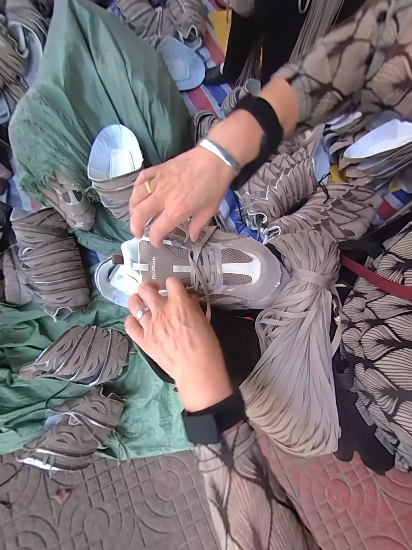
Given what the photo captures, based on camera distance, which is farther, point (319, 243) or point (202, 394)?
point (319, 243)

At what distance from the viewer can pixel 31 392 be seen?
2.326 ft

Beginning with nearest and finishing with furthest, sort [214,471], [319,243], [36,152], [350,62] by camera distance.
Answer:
1. [214,471]
2. [350,62]
3. [319,243]
4. [36,152]

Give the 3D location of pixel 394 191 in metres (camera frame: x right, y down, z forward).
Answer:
(0.856, -0.380, 0.887)

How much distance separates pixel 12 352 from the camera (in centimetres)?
74.3

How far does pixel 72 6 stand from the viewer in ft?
2.221

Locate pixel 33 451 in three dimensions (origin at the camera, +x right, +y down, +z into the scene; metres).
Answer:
(-0.480, 0.489, 0.542)

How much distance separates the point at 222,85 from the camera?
3.643 feet

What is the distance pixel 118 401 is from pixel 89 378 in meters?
0.120

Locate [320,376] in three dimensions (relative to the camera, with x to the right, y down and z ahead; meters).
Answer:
(0.153, 0.137, 0.261)

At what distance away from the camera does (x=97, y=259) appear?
2.810ft

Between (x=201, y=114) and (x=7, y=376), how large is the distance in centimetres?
127.7

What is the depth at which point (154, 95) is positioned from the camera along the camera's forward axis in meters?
0.658

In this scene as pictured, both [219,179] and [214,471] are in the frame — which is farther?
[219,179]

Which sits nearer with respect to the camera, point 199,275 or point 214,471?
point 214,471

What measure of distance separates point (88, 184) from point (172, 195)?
2.053 ft

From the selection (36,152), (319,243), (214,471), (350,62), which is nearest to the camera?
(214,471)

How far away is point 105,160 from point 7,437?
0.995 metres

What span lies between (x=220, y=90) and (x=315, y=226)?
1014mm

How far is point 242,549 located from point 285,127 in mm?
381

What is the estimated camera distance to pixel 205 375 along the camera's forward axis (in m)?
0.197

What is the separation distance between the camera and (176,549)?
2.059 ft

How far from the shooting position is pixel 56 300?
2.215 ft
